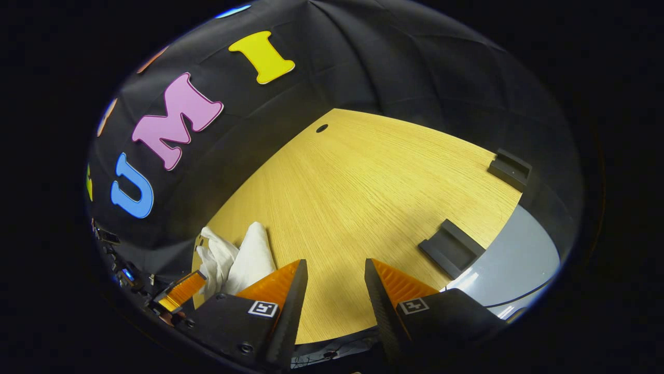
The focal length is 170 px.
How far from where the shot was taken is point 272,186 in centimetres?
52.4

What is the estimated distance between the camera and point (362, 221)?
261mm

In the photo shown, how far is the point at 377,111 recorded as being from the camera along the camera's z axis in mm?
680

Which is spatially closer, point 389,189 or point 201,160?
point 389,189

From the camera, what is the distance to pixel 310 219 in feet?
1.09

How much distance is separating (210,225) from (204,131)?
537 millimetres

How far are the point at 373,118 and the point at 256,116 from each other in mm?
446

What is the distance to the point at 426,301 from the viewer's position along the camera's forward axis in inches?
2.42

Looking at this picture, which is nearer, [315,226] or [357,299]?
[357,299]

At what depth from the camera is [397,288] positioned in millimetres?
88

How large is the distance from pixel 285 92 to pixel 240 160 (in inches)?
14.76

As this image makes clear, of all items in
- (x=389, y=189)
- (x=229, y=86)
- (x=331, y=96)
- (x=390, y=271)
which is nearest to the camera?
(x=390, y=271)

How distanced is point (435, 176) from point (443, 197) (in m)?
0.05

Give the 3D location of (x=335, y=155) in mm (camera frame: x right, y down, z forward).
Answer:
(6, -109, 431)

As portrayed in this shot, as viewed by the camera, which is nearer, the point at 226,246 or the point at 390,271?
the point at 390,271

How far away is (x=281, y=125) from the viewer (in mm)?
637

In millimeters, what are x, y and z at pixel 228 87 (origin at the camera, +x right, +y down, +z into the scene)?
(-381, -429, 400)

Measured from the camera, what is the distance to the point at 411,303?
0.06m

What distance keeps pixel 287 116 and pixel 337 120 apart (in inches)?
8.68

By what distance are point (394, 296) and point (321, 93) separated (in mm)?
797

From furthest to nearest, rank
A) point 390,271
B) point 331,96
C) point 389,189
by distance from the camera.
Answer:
point 331,96 → point 389,189 → point 390,271

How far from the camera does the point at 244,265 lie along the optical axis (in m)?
0.29

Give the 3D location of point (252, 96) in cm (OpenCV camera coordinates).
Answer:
(-30.5, -40.6, 48.1)
